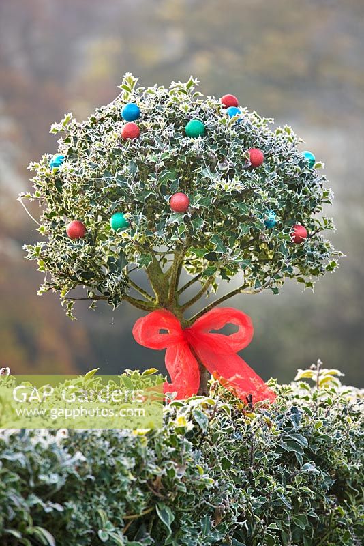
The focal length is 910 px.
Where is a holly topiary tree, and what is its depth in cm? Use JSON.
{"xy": [176, 202], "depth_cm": 188.4}
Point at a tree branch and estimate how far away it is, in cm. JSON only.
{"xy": [221, 301], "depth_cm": 212.6}
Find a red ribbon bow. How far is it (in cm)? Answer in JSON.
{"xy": [204, 349], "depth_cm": 209.8}
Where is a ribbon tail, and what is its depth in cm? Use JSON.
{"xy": [236, 375], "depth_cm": 206.6}
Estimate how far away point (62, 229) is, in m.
2.064
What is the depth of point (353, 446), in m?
2.049
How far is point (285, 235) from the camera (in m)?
1.998
